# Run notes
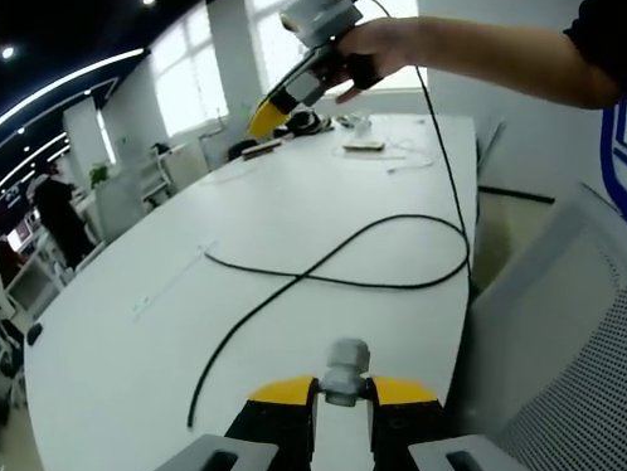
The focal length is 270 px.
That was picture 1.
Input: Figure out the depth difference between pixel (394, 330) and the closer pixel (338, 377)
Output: The offset in depth of pixel (394, 330) relative to pixel (338, 377) is 0.225 m.
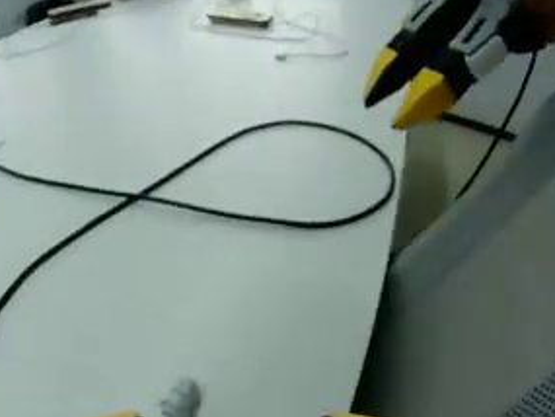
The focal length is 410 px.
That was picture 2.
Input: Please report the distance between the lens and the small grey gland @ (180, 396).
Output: From where the picture was taken, the small grey gland @ (180, 396) is about 0.266 m away.
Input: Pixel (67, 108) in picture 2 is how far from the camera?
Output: In camera coordinates, pixel (67, 108) in picture 2 has a depth of 0.610 m.
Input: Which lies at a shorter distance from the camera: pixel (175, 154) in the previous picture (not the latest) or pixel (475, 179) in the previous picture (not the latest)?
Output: Of pixel (175, 154) in the previous picture (not the latest) and pixel (475, 179) in the previous picture (not the latest), the one in front from the camera's view is pixel (475, 179) in the previous picture (not the latest).
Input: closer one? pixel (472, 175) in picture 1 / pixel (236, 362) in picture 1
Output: Between pixel (472, 175) in picture 1 and pixel (236, 362) in picture 1, the one closer to the camera is pixel (236, 362) in picture 1.
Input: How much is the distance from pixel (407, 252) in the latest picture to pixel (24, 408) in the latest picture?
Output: The actual distance between pixel (407, 252) in the latest picture and pixel (24, 408) in the latest picture is close to 0.365 m.
